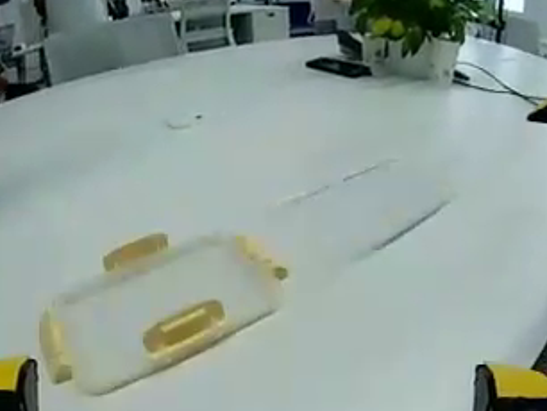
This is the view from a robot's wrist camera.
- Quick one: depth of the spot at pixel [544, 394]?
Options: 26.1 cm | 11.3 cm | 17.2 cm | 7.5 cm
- 7.5 cm
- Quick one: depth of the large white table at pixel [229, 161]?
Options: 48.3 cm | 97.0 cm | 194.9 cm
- 48.3 cm
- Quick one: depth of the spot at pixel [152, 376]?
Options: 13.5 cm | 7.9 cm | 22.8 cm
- 22.8 cm
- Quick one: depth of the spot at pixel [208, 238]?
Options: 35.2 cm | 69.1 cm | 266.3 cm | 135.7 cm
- 35.2 cm
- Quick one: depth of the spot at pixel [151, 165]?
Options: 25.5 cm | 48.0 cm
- 48.0 cm
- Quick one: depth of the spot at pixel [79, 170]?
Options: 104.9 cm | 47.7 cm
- 47.7 cm
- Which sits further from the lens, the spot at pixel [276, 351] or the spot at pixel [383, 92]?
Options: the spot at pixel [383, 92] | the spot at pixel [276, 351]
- the spot at pixel [383, 92]
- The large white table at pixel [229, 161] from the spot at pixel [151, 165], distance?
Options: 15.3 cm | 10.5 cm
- 10.5 cm
